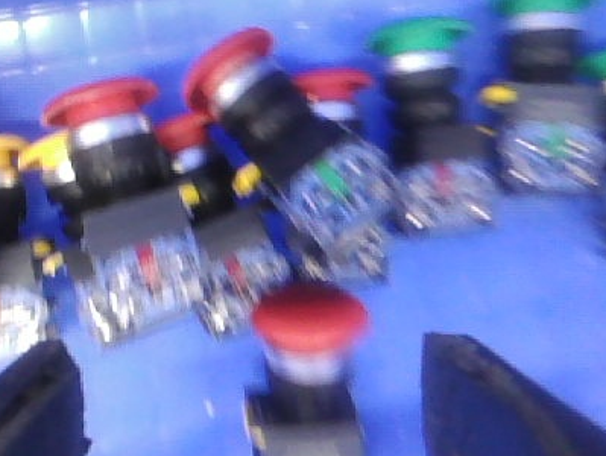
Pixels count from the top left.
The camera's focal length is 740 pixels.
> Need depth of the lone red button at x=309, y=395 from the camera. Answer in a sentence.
The depth of the lone red button at x=309, y=395 is 0.242 m.
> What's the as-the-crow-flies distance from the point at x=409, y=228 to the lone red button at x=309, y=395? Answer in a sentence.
The real-world distance between the point at x=409, y=228 and the lone red button at x=309, y=395 is approximately 0.074 m.
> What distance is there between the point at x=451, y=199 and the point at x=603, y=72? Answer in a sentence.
As the crow flies, the point at x=451, y=199 to the point at x=603, y=72 is 0.077 m.
